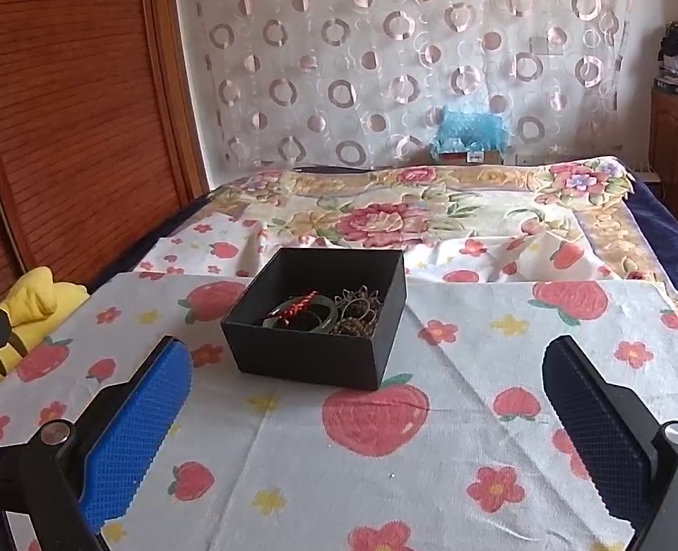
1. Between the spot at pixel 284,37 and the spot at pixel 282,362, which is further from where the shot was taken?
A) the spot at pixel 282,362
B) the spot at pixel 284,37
B
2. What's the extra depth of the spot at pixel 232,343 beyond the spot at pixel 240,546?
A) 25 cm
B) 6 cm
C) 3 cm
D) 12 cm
D
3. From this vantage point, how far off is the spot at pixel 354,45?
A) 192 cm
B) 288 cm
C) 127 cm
A
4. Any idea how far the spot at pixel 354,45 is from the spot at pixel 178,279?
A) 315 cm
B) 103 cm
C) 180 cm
C
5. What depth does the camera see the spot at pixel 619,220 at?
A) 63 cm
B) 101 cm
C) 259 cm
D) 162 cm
B
